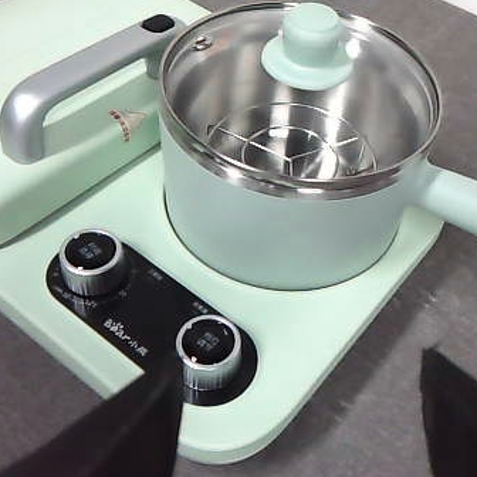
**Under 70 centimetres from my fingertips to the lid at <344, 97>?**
Yes

